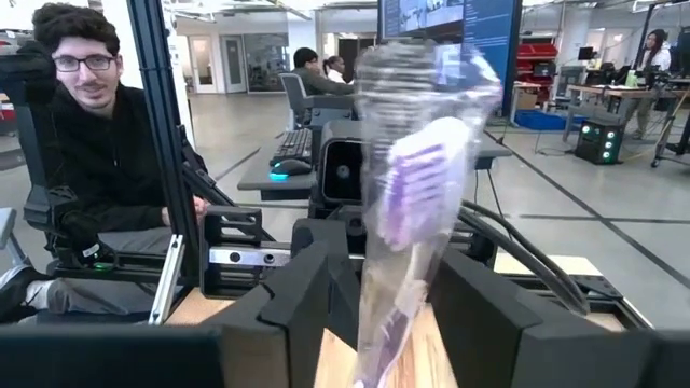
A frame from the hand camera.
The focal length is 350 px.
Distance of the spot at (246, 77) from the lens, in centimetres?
approx. 473.5 cm

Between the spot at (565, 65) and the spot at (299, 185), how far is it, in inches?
approx. 210.6 in

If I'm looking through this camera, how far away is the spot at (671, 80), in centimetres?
approx. 377.4 cm

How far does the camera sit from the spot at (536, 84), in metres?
approx. 5.108 m

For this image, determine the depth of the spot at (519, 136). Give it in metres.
approx. 5.303 m

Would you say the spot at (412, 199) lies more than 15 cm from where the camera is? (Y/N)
N

